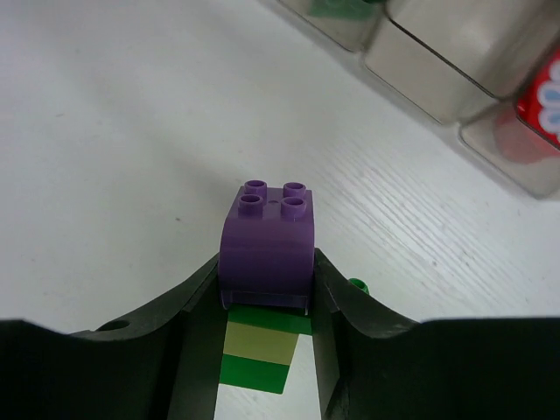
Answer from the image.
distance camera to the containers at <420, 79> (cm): 23
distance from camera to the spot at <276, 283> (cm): 12
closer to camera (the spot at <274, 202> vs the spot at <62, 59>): spot at <274, 202>
